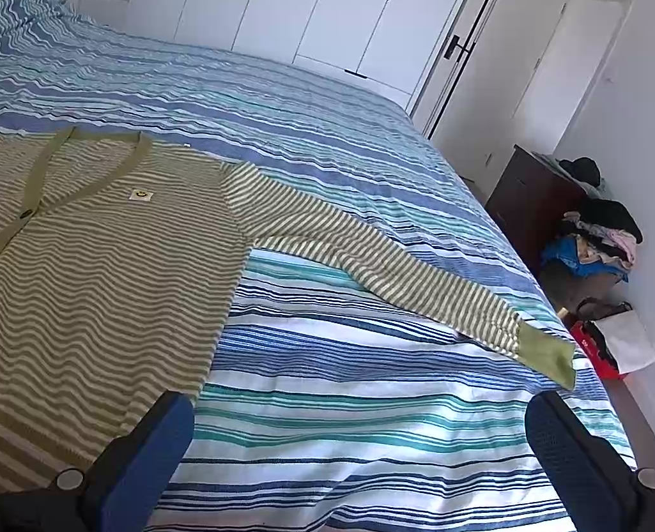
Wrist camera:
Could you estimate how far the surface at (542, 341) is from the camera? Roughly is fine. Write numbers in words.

forty-three centimetres

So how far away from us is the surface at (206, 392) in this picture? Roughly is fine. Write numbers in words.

twenty-four centimetres

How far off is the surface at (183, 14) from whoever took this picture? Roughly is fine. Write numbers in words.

one hundred eighty-five centimetres

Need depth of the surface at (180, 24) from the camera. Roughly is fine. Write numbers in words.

one hundred eighty-eight centimetres

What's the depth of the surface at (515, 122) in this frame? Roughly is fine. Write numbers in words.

two hundred thirty-four centimetres

